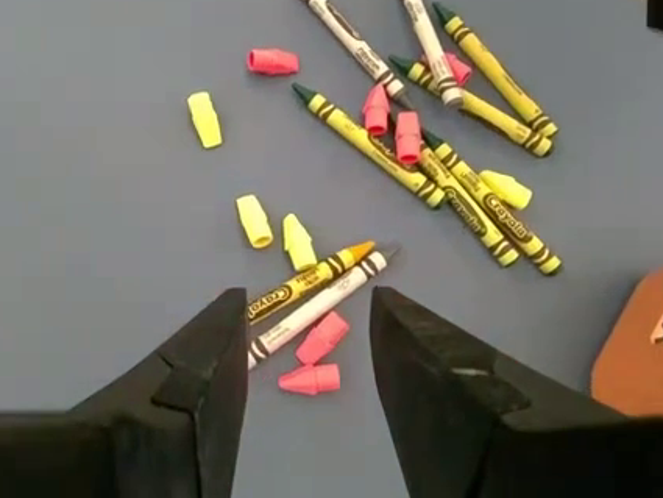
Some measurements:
Operator: Toward the white crayon at (298,320): must the long yellow crayon at (460,35) shift left or right in the frame?
Robot: Left.
Operator: Picture-wise, is the white crayon at (298,320) up or down from the long yellow crayon at (460,35)?
Robot: Down.
Operator: If the gripper moves 7 centimetres straight forward, do its fingertips overshoot the position level with the white crayon at (298,320)?
Robot: No.
